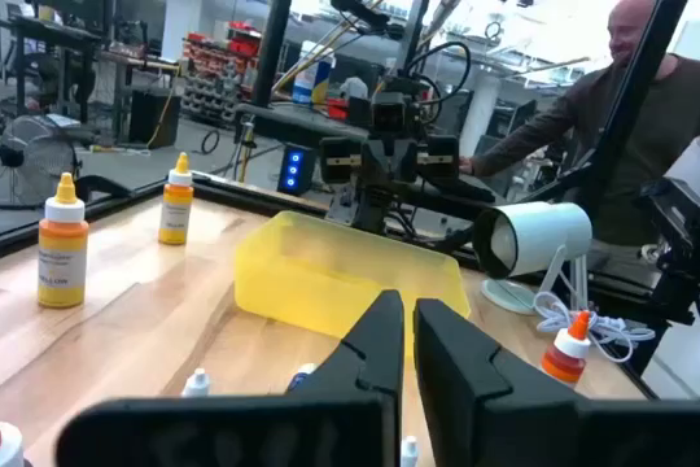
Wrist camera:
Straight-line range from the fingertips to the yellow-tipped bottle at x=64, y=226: 33 cm.
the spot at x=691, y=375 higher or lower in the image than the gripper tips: Lower.
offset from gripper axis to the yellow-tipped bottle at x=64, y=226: 25 cm left; 5 cm down.
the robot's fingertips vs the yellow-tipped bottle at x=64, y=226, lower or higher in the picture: Lower.
